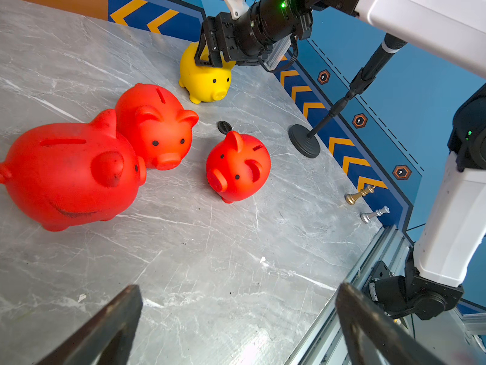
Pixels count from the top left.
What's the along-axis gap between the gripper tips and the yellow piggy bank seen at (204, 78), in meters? It's 0.39 m.
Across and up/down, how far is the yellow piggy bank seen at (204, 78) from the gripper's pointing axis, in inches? Shift 3 in to the left and 3 in up.
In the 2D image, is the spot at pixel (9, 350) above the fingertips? No.
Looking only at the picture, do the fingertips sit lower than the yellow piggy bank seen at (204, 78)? Yes.
